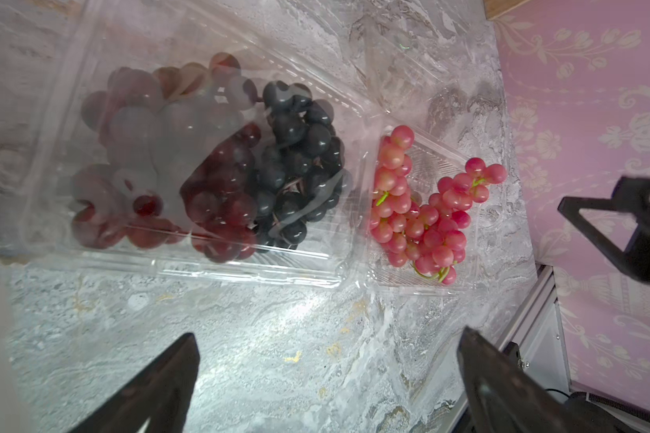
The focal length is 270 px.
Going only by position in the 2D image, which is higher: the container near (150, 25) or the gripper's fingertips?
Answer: the container near (150, 25)
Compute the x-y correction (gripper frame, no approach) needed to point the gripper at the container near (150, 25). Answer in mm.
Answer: left by 118; up by 101
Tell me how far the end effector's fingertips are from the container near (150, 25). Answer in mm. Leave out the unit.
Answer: 209
